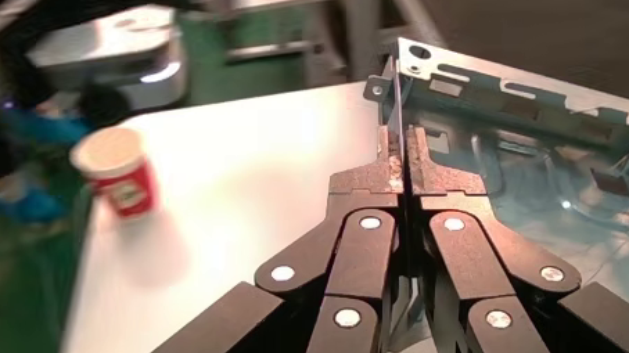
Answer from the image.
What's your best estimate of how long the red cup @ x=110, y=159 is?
11.1 centimetres

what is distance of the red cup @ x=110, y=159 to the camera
68.1 centimetres

